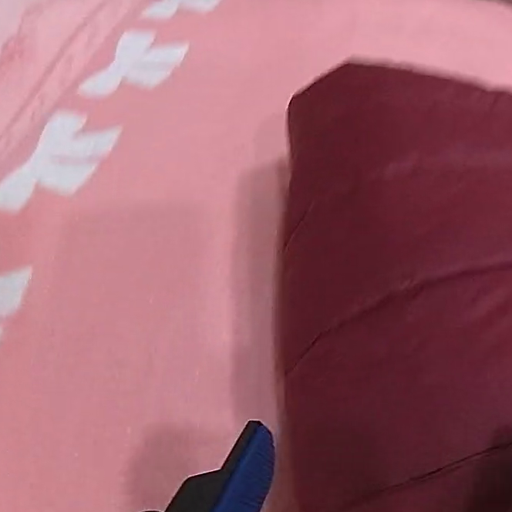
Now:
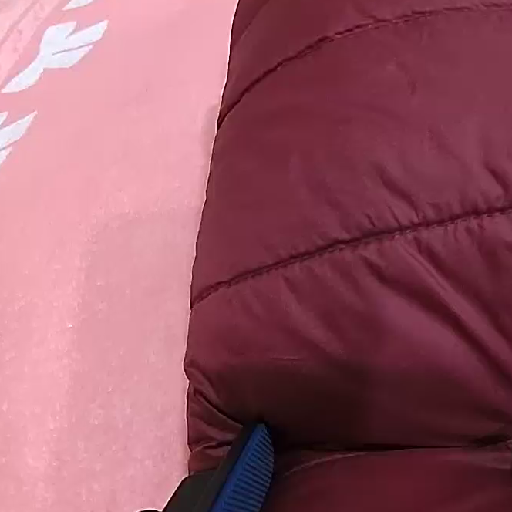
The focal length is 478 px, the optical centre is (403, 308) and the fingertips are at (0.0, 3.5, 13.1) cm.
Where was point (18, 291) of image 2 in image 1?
[104, 308]
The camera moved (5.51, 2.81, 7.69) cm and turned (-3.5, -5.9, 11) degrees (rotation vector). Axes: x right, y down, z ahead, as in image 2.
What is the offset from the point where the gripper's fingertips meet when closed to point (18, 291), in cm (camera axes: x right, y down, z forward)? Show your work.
In image 1: (104, 308)
Lens distortion: too large to triangulate
Depth by eye ≈ 17.4 cm
Right of the camera ≈ -18.5 cm
Down from the camera ≈ -0.8 cm
From the fingertips = (right, down, depth) − fingertips = (-18.5, -0.8, 17.4) − (0.0, 3.5, 13.1) = (-18.5, -4.3, 4.3) cm
Between the fingers? no
